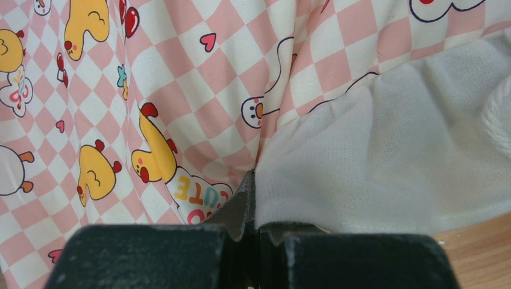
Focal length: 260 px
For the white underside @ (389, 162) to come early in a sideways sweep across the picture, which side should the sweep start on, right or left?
right
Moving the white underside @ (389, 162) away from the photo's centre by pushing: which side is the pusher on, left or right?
left
